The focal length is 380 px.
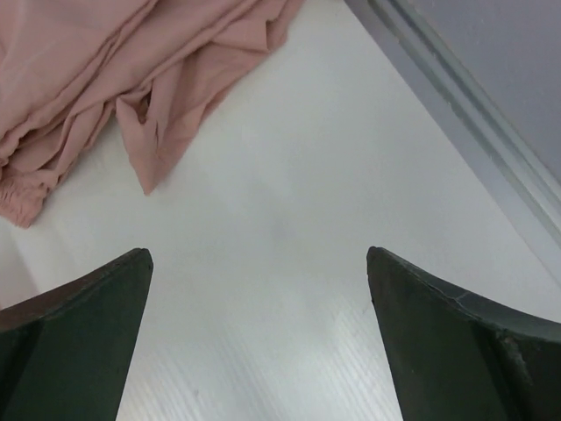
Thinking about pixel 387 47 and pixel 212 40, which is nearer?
pixel 212 40

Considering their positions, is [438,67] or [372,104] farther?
[438,67]

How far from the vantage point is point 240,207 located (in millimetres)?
305

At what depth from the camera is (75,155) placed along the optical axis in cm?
28.8

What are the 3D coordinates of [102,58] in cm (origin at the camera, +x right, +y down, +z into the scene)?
(-13.1, -11.2, 27.2)

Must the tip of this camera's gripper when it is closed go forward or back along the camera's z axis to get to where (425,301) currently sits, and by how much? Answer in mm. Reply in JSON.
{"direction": "back", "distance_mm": 50}

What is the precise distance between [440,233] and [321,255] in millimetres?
94

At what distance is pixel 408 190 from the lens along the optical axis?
307 millimetres

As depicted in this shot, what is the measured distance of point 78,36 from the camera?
269 mm

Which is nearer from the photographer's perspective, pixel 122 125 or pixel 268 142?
pixel 122 125

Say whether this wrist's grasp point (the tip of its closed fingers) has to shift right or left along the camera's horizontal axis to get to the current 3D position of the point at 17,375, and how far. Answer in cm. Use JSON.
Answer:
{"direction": "left", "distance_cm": 3.9}

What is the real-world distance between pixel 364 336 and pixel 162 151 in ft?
0.69

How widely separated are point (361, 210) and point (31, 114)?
25.4cm

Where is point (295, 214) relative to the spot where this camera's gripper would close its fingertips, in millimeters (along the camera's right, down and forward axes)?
(22, -14, 154)

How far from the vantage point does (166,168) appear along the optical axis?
303mm

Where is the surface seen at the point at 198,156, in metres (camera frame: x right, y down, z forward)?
(-0.069, -0.045, 0.314)

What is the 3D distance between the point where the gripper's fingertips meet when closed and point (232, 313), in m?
0.15

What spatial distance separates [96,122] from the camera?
0.934ft

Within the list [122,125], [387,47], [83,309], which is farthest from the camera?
[387,47]

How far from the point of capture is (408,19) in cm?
35.6

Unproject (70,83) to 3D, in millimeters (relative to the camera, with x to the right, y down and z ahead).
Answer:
(-152, -92, 265)

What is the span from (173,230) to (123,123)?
90 mm

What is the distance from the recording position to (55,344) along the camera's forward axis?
0.258ft

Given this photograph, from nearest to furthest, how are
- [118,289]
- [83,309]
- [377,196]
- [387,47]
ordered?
[83,309], [118,289], [377,196], [387,47]

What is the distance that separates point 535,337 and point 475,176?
27.5 cm

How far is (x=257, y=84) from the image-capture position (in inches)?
12.89

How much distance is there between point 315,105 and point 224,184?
0.334ft
